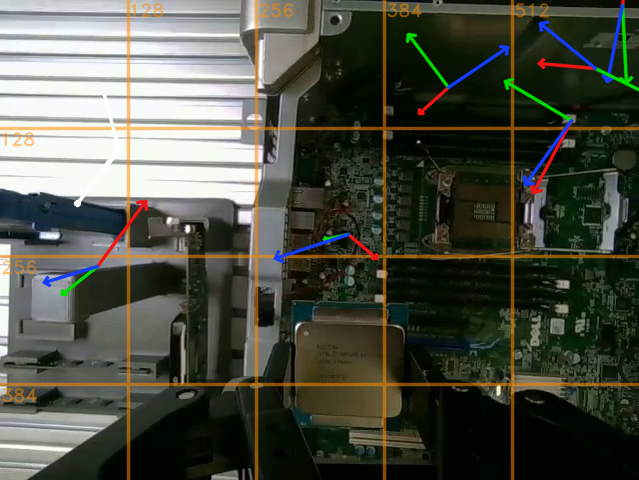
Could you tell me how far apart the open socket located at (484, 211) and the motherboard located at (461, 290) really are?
71 mm

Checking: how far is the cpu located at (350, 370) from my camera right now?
136 mm

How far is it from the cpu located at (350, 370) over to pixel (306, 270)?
206 mm

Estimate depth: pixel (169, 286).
361 mm

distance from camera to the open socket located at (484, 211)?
339 mm

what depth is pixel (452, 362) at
344 mm

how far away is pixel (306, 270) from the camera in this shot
339 mm

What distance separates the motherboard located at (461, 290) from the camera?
342 mm

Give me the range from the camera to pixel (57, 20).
372 mm

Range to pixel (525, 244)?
336 mm

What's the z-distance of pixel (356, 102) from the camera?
350 mm

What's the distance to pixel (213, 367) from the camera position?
367 mm

